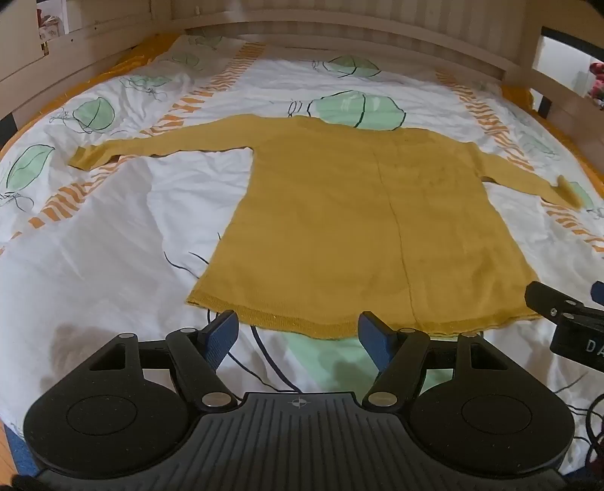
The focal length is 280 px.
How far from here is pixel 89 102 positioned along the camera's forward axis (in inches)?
18.22

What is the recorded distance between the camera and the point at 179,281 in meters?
0.25

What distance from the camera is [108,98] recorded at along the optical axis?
1.644ft

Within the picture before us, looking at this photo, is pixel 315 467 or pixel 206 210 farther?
pixel 206 210

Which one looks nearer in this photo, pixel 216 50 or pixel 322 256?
pixel 322 256

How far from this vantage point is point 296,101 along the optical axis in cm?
59.3

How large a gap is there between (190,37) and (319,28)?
1.921 feet

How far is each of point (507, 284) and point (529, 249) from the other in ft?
0.37

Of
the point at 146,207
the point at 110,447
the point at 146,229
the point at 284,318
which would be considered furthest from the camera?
the point at 146,207

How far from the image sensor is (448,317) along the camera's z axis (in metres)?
0.23

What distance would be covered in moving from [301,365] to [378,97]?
26.01 inches

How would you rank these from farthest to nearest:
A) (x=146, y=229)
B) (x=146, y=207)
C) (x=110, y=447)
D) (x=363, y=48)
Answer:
(x=363, y=48) > (x=146, y=207) > (x=146, y=229) > (x=110, y=447)

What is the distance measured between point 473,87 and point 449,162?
2.577 ft

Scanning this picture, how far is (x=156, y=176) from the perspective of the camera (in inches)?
14.54

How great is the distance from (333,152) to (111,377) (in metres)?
0.43

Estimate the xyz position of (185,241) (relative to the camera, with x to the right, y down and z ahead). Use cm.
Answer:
(-12.3, -1.2, 28.9)

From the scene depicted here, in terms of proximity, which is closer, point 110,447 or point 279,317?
point 110,447

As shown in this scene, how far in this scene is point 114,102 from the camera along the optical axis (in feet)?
1.67

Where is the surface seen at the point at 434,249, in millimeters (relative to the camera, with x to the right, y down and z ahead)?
(152, -3, 290)

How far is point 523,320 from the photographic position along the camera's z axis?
0.20 metres

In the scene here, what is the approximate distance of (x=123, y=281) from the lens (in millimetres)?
193

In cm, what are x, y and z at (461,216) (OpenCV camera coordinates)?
(21.6, -4.7, 32.7)

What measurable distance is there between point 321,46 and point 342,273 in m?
1.20
